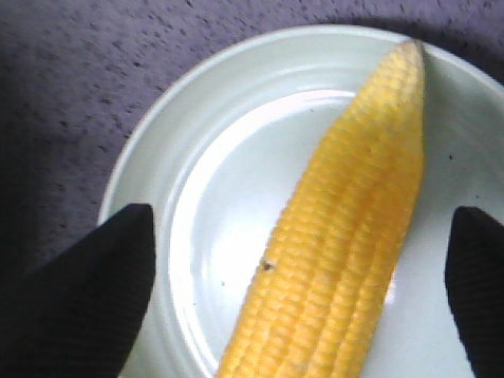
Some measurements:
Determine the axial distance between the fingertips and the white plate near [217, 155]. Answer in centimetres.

10.7cm.

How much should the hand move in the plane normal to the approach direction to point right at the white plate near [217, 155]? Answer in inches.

1.5in left, 1.2in down.

